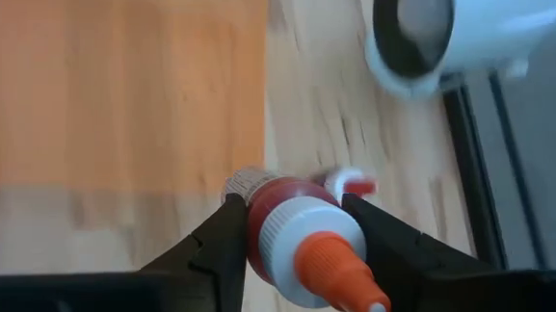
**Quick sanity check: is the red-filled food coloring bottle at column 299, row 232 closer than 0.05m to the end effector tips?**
Yes

